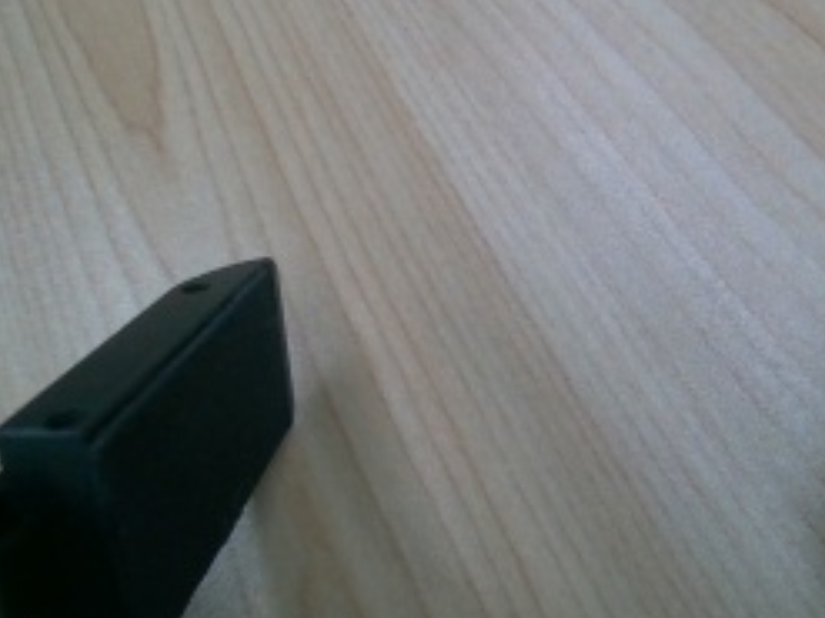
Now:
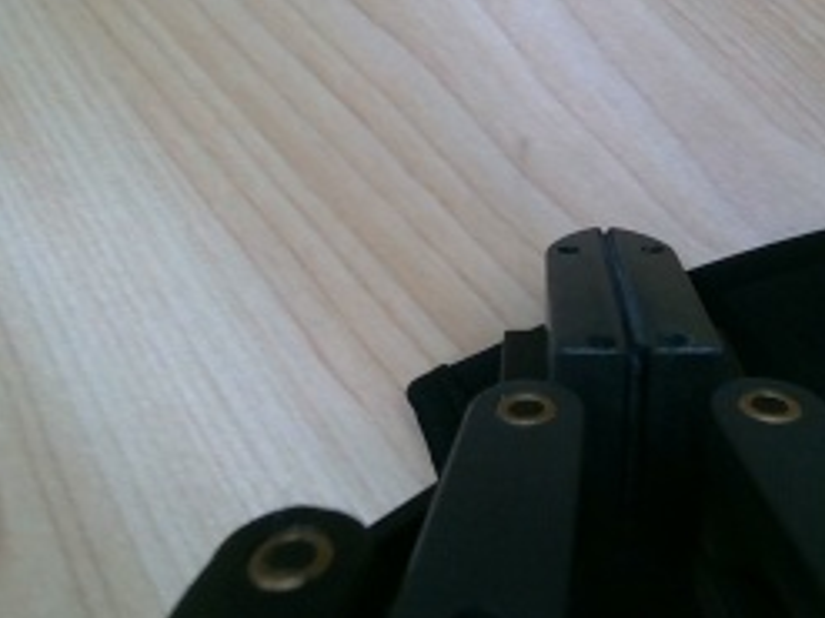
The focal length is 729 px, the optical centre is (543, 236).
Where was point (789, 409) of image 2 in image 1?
on the gripper
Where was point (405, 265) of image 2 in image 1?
out of view
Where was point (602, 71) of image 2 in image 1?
out of view
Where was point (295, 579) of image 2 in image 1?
on the gripper
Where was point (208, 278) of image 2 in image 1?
out of view
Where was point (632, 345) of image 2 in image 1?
on the gripper
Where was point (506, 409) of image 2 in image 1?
on the gripper
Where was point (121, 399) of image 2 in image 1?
out of view
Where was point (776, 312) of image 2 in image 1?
out of view
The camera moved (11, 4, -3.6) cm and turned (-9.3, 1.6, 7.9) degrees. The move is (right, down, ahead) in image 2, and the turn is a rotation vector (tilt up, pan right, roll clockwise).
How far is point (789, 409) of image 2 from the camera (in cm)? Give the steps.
Same point in image 1: it moves with the camera, so can't triangulate
Estimated depth ≈ 6.8 cm
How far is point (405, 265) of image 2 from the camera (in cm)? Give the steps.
Same point in image 1: out of view, so can't triangulate
Estimated depth ≈ 12.2 cm
